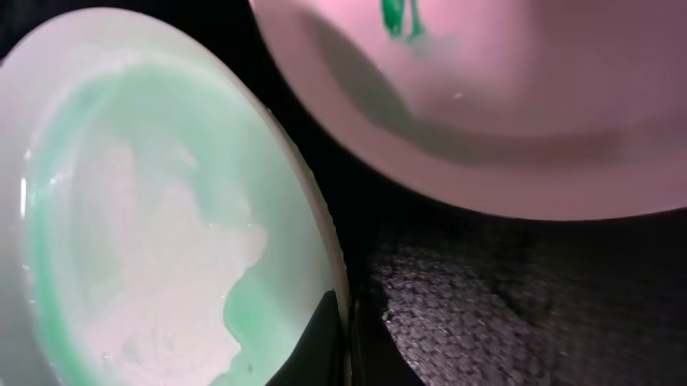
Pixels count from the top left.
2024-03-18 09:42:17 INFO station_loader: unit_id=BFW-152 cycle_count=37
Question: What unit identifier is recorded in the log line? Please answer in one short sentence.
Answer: The recorded unit identifier is BFW-152.

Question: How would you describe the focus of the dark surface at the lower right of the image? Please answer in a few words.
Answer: Soft and somewhat blurry.

Question: How far is the plate seen at (x=141, y=214) from me, looking through this camera in cm? Roughly is fine. Digits only.
Answer: 14

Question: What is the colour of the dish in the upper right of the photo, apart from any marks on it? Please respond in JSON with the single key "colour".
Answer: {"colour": "pink"}

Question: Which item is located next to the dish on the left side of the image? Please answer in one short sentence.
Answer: Another dish, in the upper right, is next to the dish on the left.

